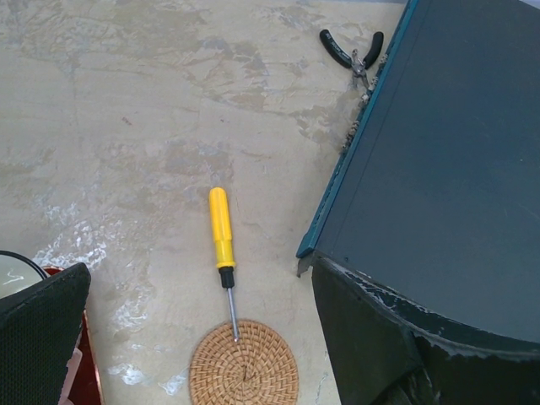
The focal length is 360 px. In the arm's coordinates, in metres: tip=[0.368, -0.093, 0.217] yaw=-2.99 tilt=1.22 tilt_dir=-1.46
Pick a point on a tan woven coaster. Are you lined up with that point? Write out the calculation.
Tan woven coaster: at (242, 373)
Going straight down, the gripper lands at: (189, 314)
Error right in the picture ≈ 0.049 m
Error up in the picture ≈ -0.050 m
Picture right, in the arm's axes = (cos(yaw), sin(yaw)) = (cos(-2.99), sin(-2.99)) = (-0.989, -0.151)
Picture up, in the arm's axes = (-sin(yaw), cos(yaw)) = (0.151, -0.989)
Move = error right · picture right + error up · picture up = 0.049 · (-0.989, -0.151) + (-0.050) · (0.151, -0.989) = (-0.056, 0.042) m
Goal = tip + move = (0.368, -0.093) + (-0.056, 0.042) = (0.312, -0.051) m
Length of the move = √((-0.056)² + 0.042²) = 0.070 m
Lined up (within 0.02 m)? 0.070 ≥ 0.02, so no
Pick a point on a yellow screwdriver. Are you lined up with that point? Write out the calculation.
Yellow screwdriver: at (218, 194)
Going straight down, the gripper lands at: (189, 314)
Error right in the picture ≈ 0.024 m
Error up in the picture ≈ 0.114 m
Picture right, in the arm's axes = (cos(yaw), sin(yaw)) = (cos(-2.99), sin(-2.99)) = (-0.989, -0.151)
Picture up, in the arm's axes = (-sin(yaw), cos(yaw)) = (0.151, -0.989)
Move = error right · picture right + error up · picture up = 0.024 · (-0.989, -0.151) + 0.114 · (0.151, -0.989) = (-0.007, -0.116) m
Goal = tip + move = (0.368, -0.093) + (-0.007, -0.116) = (0.361, -0.209) m
Length of the move = √((-0.007)² + (-0.116)²) = 0.116 m
Lined up (within 0.02 m)? 0.116 ≥ 0.02, so no
